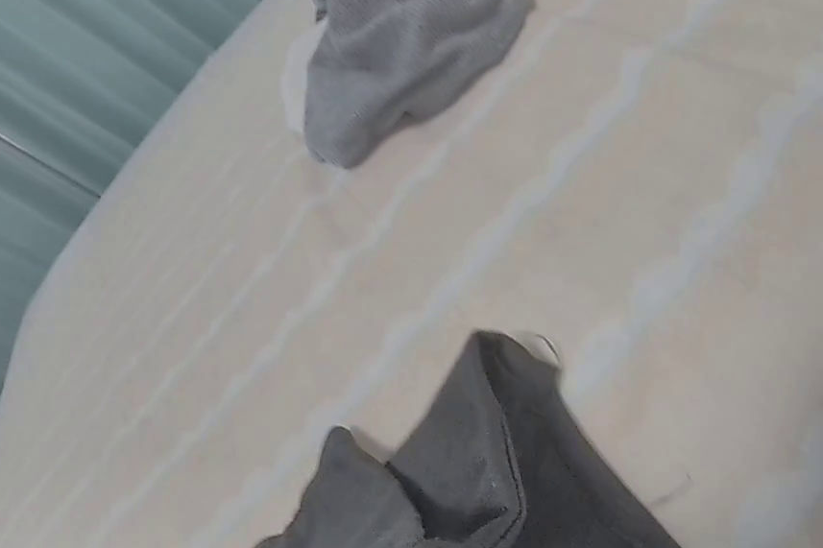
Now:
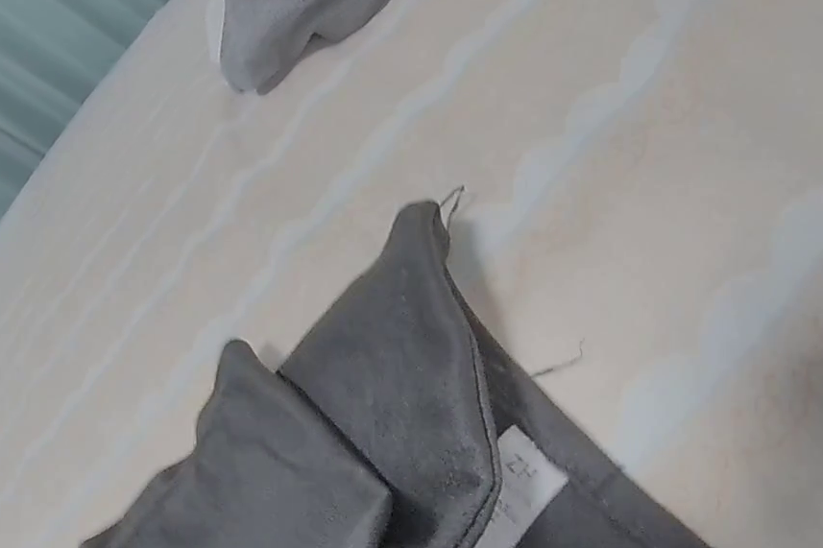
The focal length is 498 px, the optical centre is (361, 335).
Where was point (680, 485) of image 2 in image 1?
out of view
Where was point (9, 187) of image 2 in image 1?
[63, 227]
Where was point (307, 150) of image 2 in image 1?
[409, 239]
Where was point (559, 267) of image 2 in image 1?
[676, 391]
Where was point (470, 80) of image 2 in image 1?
[575, 184]
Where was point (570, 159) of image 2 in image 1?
[682, 282]
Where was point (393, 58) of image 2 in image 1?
[490, 148]
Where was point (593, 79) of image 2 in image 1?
[699, 197]
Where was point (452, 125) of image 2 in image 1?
[562, 232]
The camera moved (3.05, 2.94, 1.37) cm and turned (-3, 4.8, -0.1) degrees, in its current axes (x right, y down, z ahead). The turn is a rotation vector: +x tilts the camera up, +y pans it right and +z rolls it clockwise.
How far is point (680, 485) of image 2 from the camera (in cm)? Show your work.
Same point in image 1: out of view, so can't triangulate
Depth ~ 9.6 cm
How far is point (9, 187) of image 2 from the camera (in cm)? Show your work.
Same point in image 1: (63, 227)
Lens distortion: too large to triangulate
Depth ~ 138.9 cm
